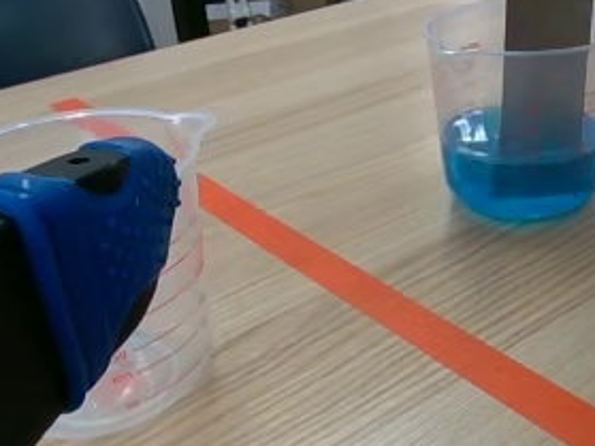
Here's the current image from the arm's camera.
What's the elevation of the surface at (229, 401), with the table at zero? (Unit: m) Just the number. 0.000
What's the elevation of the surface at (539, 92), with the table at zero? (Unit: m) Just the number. 0.069
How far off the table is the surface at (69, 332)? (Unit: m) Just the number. 0.133
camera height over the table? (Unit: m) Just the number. 0.185
